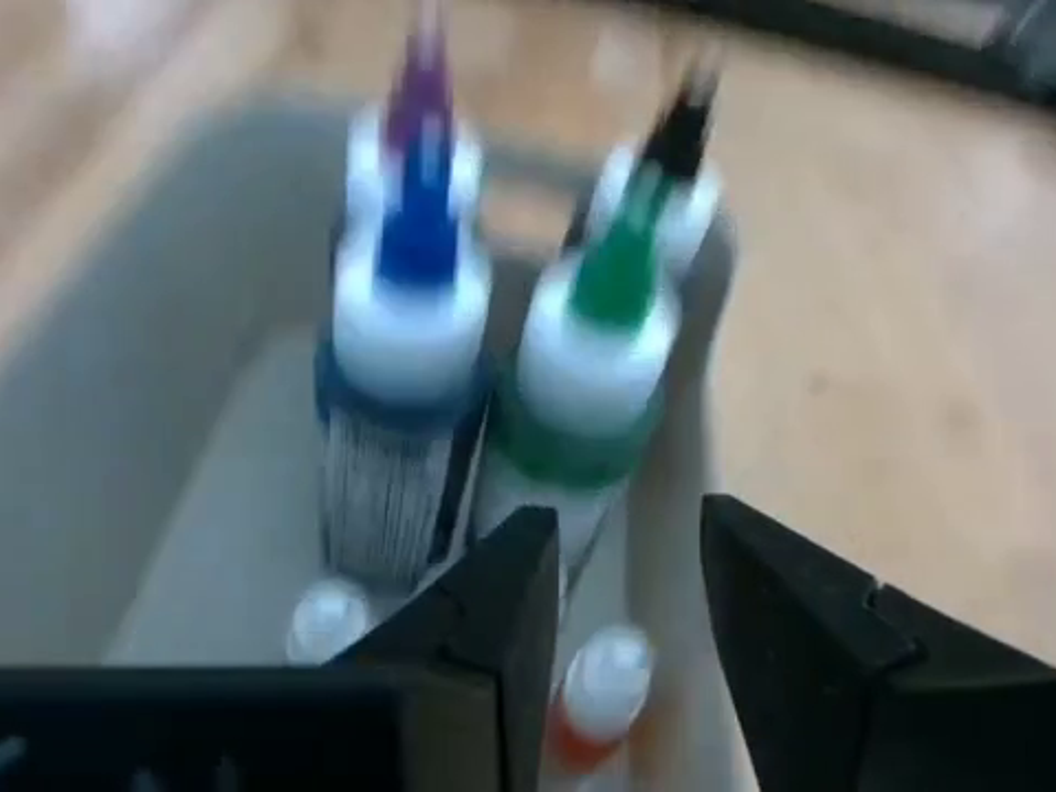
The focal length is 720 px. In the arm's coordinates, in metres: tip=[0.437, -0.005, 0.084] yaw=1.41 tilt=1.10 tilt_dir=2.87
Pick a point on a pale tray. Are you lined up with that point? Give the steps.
Pale tray: at (119, 441)
Going straight down, the gripper lands at: (527, 716)
Gap right in the picture ≈ -0.103 m
Gap up in the picture ≈ 0.041 m
Picture right, in the arm's axes = (cos(yaw), sin(yaw)) = (cos(1.41), sin(1.41)) = (0.160, 0.987)
Picture up, in the arm's axes = (-sin(yaw), cos(yaw)) = (-0.987, 0.160)
Move = gap right · picture right + gap up · picture up = -0.103 · (0.160, 0.987) + 0.041 · (-0.987, 0.160) = (-0.057, -0.095) m
Goal = tip + move = (0.437, -0.005) + (-0.057, -0.095) = (0.380, -0.100) m
Length of the move = √((-0.057)² + (-0.095)²) = 0.111 m
Lined up (within 0.02 m)? 0.111 ≥ 0.02, so no
